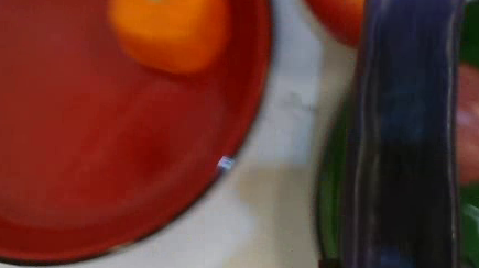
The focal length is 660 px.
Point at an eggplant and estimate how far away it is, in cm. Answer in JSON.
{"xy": [407, 138], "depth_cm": 16.4}
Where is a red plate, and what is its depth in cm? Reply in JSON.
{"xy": [22, 170], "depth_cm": 40.2}
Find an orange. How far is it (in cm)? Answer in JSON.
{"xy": [167, 8], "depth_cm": 35.1}
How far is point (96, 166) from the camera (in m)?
0.396
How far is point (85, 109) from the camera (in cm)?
40.3
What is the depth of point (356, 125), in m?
0.168
